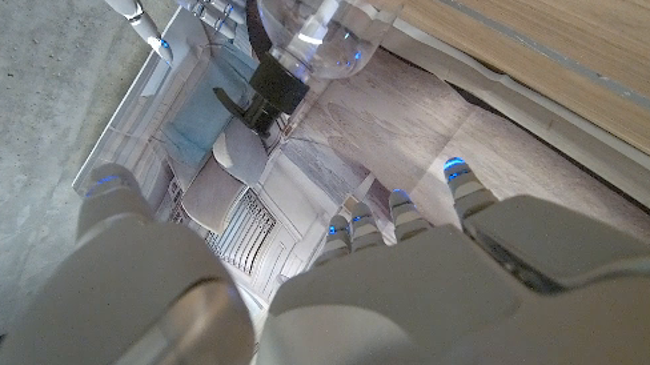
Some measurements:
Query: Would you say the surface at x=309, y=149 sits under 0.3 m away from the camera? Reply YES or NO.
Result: NO
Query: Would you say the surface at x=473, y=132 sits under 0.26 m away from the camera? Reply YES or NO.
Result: NO
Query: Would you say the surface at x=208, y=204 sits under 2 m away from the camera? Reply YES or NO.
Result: YES
